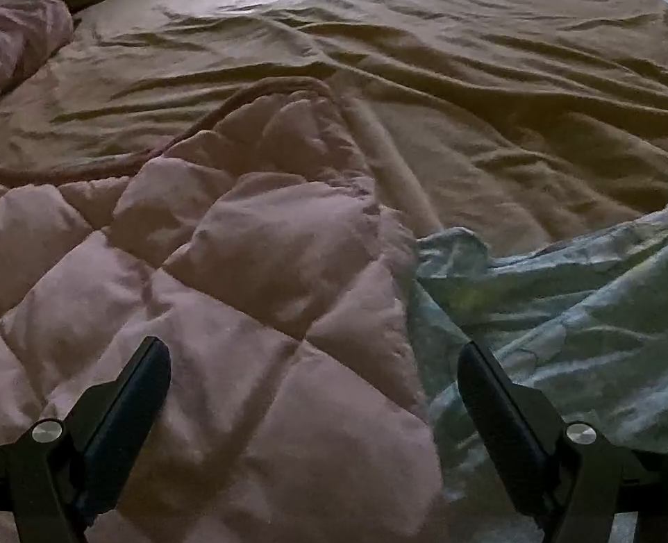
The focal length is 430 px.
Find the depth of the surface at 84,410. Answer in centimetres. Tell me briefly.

The distance from the camera to the surface at 84,410 is 8.0 cm.

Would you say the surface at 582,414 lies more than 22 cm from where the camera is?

no

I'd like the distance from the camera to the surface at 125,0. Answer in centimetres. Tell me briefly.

Measured from the camera, the surface at 125,0 is 110.5 cm away.

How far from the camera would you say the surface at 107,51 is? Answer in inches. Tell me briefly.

The camera sees the surface at 107,51 at a depth of 27.7 in.

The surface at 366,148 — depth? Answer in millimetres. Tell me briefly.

From the lens, the surface at 366,148 is about 328 mm away.

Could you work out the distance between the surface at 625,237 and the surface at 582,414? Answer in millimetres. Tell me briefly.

The surface at 582,414 lies at a distance from the surface at 625,237 of about 122 mm.

